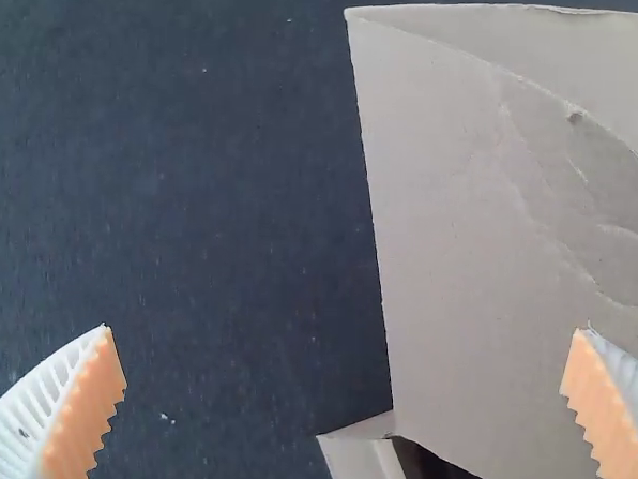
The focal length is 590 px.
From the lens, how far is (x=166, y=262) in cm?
26.6

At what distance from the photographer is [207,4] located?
31.9cm

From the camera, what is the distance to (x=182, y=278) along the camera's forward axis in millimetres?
266

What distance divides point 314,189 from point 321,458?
131 mm

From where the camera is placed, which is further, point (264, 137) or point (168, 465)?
point (264, 137)

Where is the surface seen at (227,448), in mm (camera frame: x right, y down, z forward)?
(-41, 92, 246)

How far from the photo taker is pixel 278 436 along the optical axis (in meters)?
0.253

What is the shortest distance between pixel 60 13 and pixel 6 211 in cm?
12.9

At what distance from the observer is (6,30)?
0.933ft

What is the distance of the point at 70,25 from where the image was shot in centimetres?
29.5

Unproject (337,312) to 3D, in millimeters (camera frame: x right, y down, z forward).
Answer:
(9, 34, 278)

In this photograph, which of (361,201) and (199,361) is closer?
(199,361)

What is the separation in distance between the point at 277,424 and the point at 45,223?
0.146m

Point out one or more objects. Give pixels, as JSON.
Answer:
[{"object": "lid", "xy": [514, 247]}]

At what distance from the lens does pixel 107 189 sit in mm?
270

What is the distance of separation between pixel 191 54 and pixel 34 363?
0.183 metres

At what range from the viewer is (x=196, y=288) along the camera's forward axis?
0.872 feet

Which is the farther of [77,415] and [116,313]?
[116,313]
